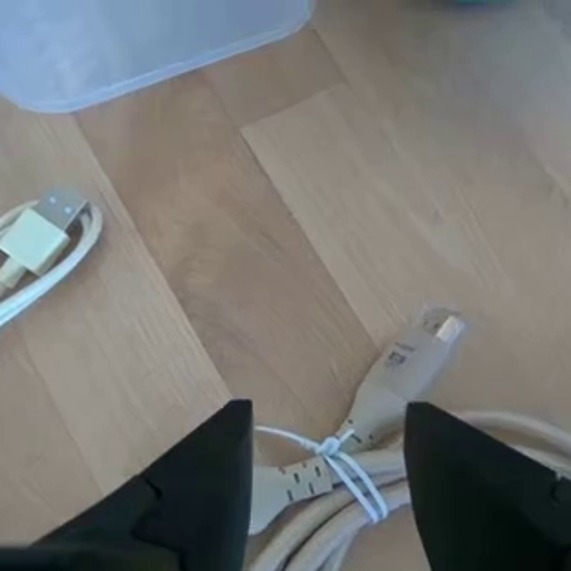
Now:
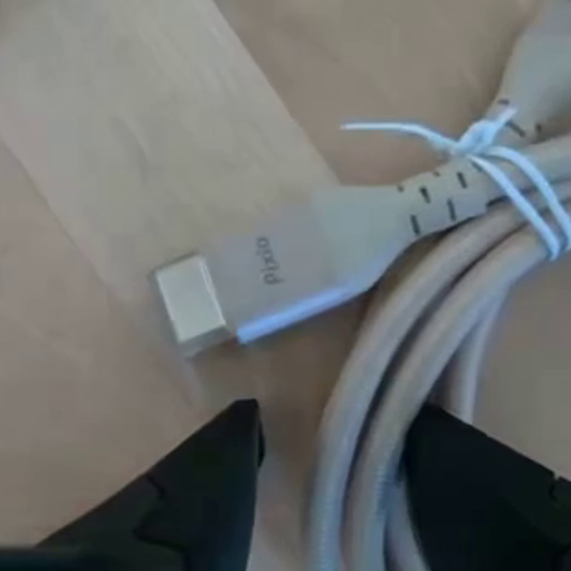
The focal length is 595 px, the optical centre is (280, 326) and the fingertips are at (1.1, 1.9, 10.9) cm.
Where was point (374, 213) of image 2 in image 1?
[267, 483]
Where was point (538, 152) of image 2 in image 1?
[364, 457]
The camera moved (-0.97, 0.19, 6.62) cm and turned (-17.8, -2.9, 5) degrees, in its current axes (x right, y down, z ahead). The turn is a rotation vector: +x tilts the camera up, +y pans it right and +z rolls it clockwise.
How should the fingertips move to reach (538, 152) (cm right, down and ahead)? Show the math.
Same point in image 1: (364, 457)
Lens distortion: small
Corrected for the turn = (364, 457) rotated by (17.8, 2.9, -5) degrees = (396, 261)
Parallax in x = 396 - 538 = -142 px
Pixels from centre = 396 - 280 = 116 px
Depth = (focal length * move right - pixels from centre * move ahead) / parallax = (595 * (-0.97) - 116 * 6.62) / (-142) = (-577.15 - 767.92) / (-142) = -1345.07 / (-142) = 9.5 cm
Right of the camera = (x - centre x) * depth / focal length = (538 - 280) * 9.5 / 595 = 4.1 cm
Down from the camera = (y - centre y) * depth / focal length = (152 - 326) * 9.5 / 595 = -2.8 cm
From the fingertips = (right, down, depth) - fingertips = (4.1, -2.8, 9.5) - (1.1, 1.9, 10.9) = (3.0, -4.7, -1.4) cm
Would the fingertips close on that exact spot? no
